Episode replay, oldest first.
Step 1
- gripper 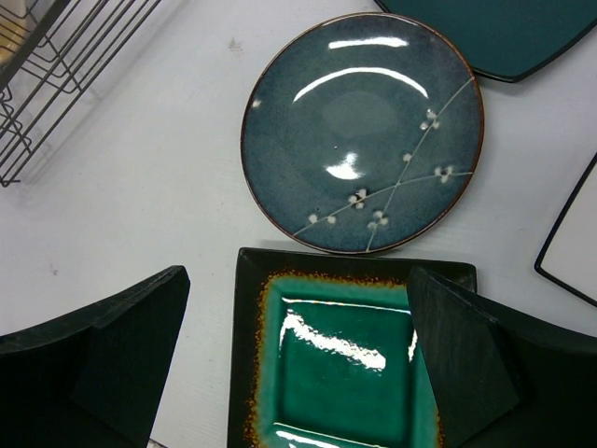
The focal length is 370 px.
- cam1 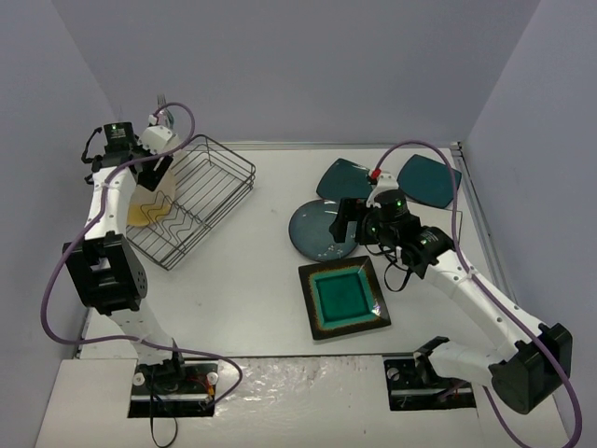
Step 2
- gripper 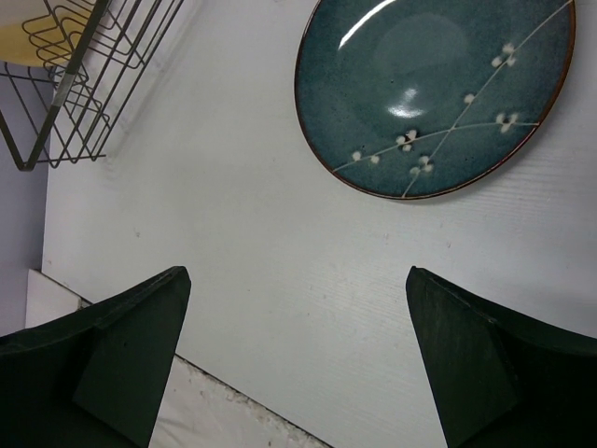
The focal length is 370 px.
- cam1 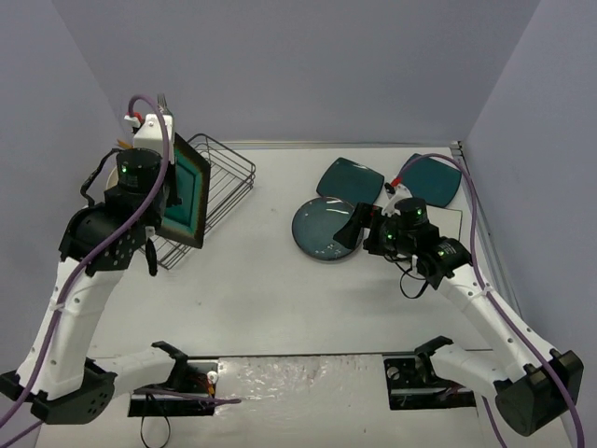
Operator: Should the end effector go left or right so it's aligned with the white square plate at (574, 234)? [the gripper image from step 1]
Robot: right
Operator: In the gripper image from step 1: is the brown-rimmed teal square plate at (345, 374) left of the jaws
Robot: no
